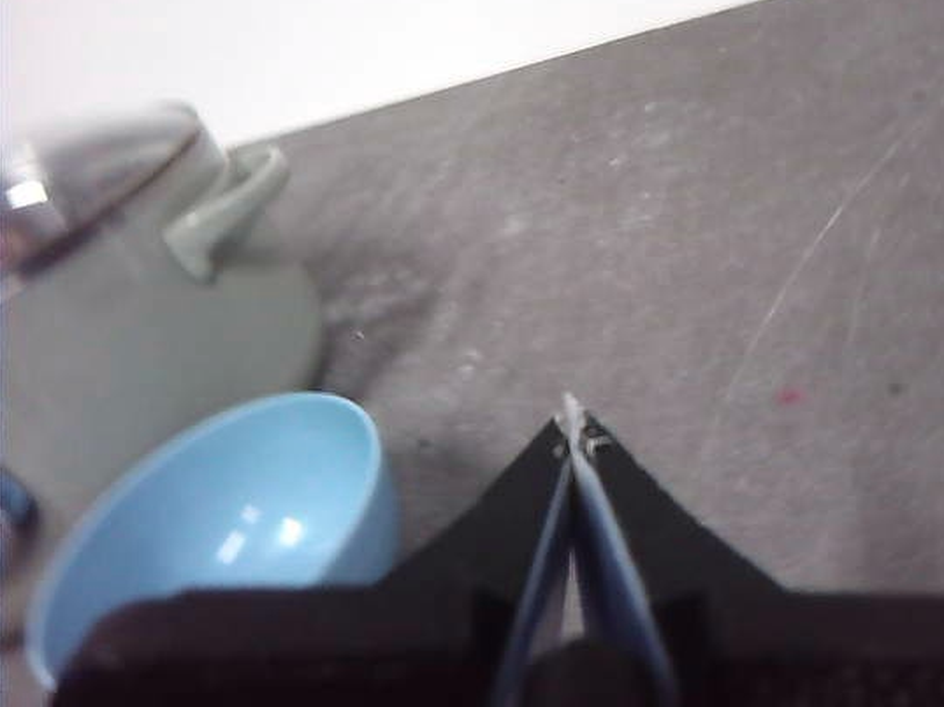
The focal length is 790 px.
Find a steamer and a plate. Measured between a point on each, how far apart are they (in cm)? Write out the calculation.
Steamer: at (137, 303), depth ≈ 30.3 cm
Plate: at (227, 524), depth ≈ 31.0 cm
Difference across the image ≈ 9.2 cm
Depth difference = 31.0 - 30.3 = 0.7 cm
Distance = √(difference across the image² + depth difference²) = √(9.2² + 0.7²) = 9.2 cm
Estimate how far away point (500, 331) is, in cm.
40.6
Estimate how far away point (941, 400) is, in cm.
27.9
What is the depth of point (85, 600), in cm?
27.0
